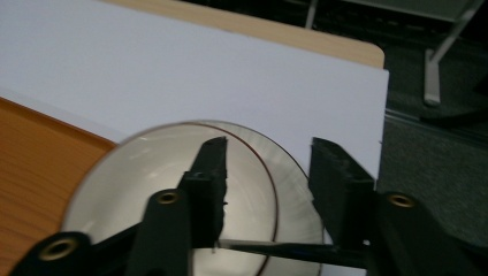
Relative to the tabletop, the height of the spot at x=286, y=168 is 0.9 in.
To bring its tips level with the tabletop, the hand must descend 4.2 in.
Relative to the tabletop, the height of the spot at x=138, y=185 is 2.0 in.
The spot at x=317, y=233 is 0.8 in above the tabletop.
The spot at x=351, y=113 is 0.0 in above the tabletop.
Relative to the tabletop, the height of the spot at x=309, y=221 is 0.7 in.
